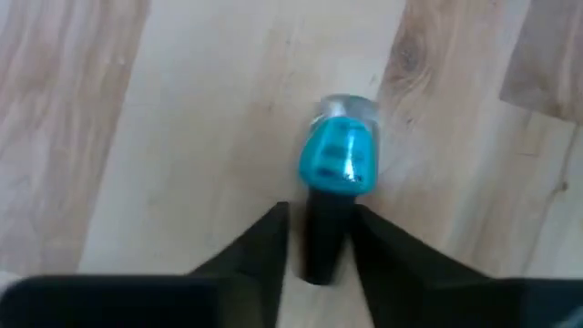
Is pixel (536, 154) more than 210 millimetres from where the picture was taken? Yes or no?
No.
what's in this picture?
a small teal object with a long black end and a clear or silvery tip is on a light wood surface, with dark gripper fingers at the bottom edge.
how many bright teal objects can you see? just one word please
one
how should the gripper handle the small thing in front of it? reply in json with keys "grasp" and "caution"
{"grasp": "close the fingers gently on either side of the black end", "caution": "use light force and lift slowly, since the shiny end might be breakable"}
